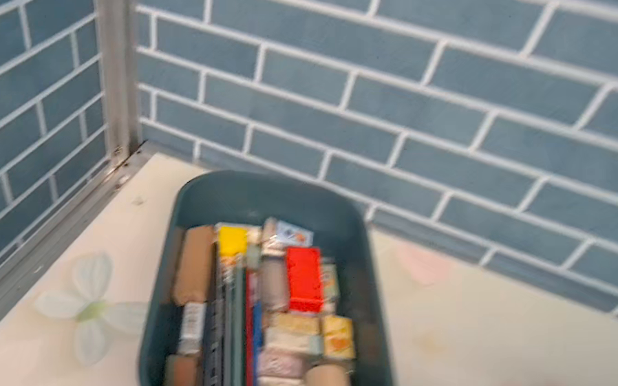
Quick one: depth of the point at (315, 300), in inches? approximately 15.1 in
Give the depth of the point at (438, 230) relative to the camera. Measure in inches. approximately 20.9 in
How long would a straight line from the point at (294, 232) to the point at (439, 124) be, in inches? approximately 6.3 in
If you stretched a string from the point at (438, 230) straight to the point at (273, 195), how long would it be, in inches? approximately 7.5 in
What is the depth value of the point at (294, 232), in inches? approximately 17.5 in
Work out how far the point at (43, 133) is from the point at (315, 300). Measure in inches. approximately 12.5 in
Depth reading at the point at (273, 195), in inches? approximately 17.4 in
